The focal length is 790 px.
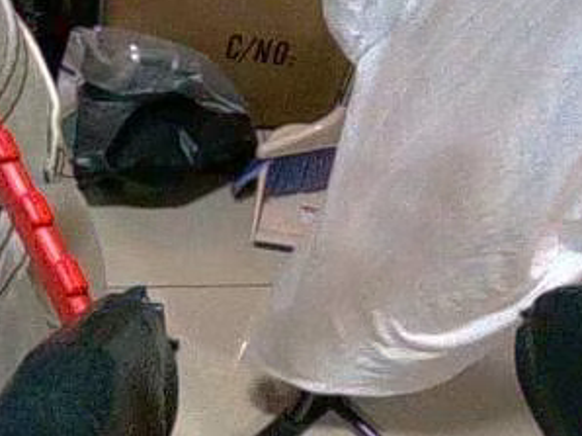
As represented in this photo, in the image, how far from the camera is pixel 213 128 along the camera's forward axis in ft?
3.824

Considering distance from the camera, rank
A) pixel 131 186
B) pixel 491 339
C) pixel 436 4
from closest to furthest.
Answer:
pixel 436 4 → pixel 491 339 → pixel 131 186

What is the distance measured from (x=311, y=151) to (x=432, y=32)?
2.053 ft

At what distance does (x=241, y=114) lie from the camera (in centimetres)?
121.5

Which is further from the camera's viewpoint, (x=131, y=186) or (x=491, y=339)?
(x=131, y=186)

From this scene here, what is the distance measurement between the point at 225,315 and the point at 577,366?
962mm

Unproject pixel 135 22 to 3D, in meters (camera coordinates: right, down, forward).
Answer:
(-0.230, -0.287, 1.166)

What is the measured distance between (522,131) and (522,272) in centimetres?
14.2

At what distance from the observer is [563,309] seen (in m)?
0.095

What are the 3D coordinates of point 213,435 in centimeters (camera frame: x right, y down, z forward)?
(-9.3, 25.6, 92.1)

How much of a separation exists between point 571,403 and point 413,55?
0.501m

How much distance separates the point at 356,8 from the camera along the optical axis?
1.828ft

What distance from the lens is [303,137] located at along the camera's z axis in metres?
1.152

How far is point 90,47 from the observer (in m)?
1.160

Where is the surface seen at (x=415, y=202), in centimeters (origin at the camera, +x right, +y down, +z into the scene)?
(10.2, -1.3, 65.4)

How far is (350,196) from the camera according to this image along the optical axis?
64.6 centimetres

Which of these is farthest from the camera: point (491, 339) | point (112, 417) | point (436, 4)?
point (491, 339)

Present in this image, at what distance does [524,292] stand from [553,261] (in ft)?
0.126

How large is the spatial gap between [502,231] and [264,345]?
28.5cm

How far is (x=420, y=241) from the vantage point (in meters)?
0.683

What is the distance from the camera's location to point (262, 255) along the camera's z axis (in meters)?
1.123

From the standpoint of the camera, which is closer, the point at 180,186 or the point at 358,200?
the point at 358,200

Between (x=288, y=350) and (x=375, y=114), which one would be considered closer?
(x=375, y=114)
